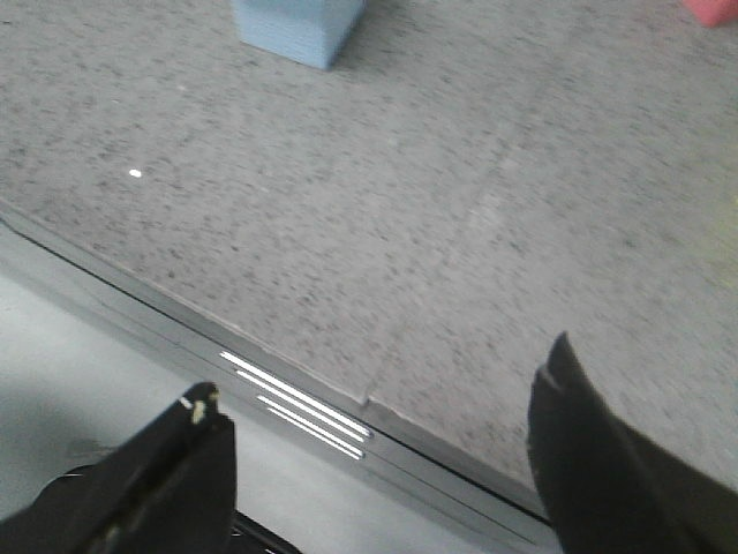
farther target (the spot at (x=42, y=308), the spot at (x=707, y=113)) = spot at (x=42, y=308)
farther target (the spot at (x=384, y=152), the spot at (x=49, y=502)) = spot at (x=384, y=152)
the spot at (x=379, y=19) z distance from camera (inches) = 14.7
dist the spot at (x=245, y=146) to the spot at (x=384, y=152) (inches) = 3.2
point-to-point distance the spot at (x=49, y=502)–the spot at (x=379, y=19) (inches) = 14.1
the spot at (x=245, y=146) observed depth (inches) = 13.1
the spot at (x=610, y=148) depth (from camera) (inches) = 13.4
